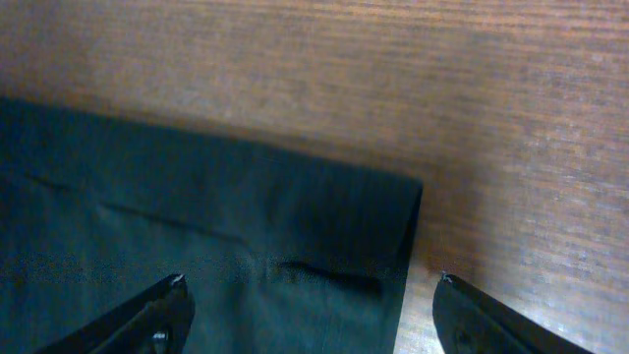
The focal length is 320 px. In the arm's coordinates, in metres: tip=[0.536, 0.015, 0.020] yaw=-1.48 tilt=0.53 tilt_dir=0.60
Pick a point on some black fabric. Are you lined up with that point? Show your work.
Black fabric: at (139, 202)
Going straight down, the gripper lands at: (326, 275)
Offset right in the picture ≈ -0.087 m
Offset up in the picture ≈ 0.024 m
Picture right, in the arm's axes = (cos(yaw), sin(yaw)) = (cos(-1.48), sin(-1.48)) = (0.091, -0.996)
Picture up, in the arm's axes = (-sin(yaw), cos(yaw)) = (0.996, 0.091)
Move = offset right · picture right + offset up · picture up = -0.087 · (0.091, -0.996) + 0.024 · (0.996, 0.091) = (0.016, 0.089) m
Goal = tip + move = (0.536, 0.015) + (0.016, 0.089) = (0.552, 0.104) m
Distance to move = √(0.016² + 0.089²) = 0.090 m
Lined up (within 0.02 m)? 0.090 ≥ 0.02, so no
